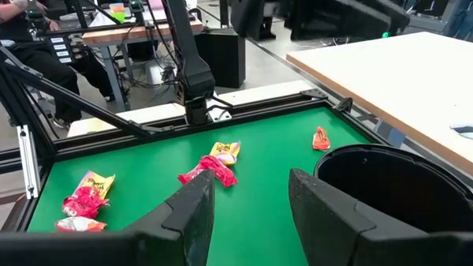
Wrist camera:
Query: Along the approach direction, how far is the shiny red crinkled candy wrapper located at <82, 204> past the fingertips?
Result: About 288 millimeters
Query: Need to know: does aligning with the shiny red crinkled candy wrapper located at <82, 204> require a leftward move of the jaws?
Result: Yep
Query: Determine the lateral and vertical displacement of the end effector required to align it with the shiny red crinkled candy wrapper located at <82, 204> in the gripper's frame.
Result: 268 millimeters left, 211 millimeters down
